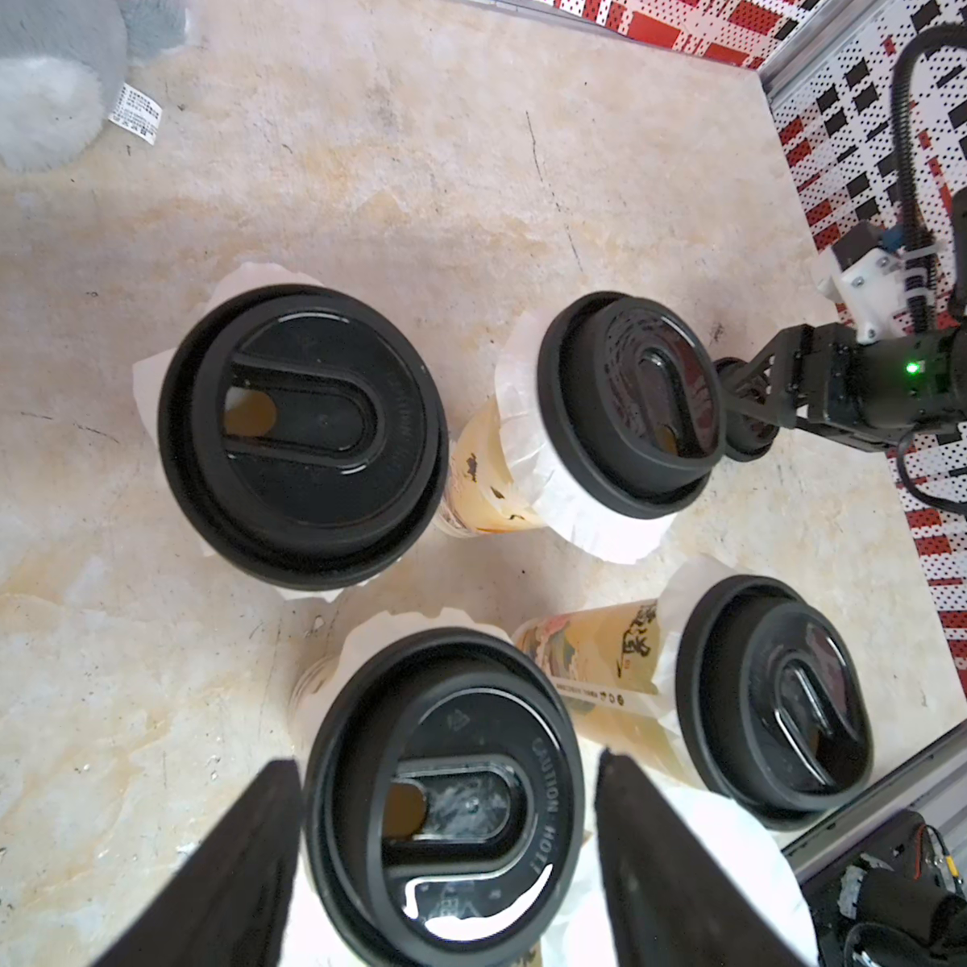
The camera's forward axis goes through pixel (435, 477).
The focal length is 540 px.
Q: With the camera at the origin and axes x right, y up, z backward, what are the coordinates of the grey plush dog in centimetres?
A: (-20.8, 19.7, -27.3)
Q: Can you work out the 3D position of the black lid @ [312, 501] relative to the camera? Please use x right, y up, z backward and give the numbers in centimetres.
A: (-3.8, -0.6, -15.3)
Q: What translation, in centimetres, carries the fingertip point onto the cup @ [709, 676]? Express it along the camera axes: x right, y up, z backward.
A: (9.9, -2.0, -11.1)
